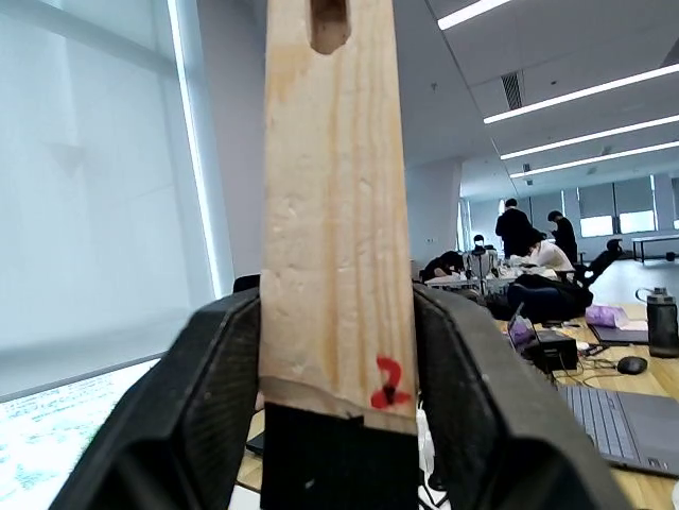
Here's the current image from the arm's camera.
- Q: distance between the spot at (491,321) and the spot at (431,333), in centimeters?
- 1.3 centimeters.
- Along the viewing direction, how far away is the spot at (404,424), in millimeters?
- 76 millimeters.
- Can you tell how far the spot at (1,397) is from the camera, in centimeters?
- 114.3 centimeters.
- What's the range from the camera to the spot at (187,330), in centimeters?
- 6.8 centimeters.
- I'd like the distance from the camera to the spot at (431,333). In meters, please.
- 0.074 meters.
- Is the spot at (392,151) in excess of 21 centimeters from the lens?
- No.
